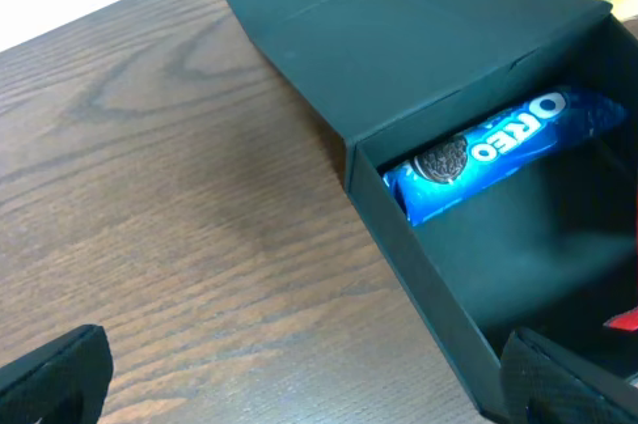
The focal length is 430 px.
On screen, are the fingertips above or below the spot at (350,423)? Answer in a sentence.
The fingertips appear above the spot at (350,423) in the frame.
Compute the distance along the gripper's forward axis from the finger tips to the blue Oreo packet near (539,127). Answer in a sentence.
Ignoring sideways offset, the blue Oreo packet is ahead of the fingertips along the approach axis by 216 millimetres.
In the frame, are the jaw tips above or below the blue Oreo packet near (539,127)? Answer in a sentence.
In the frame, the jaw tips are below the blue Oreo packet near (539,127).
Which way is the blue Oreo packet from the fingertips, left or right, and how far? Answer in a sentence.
The off-center distance of the blue Oreo packet from the gripper centerline is 165 millimetres right.
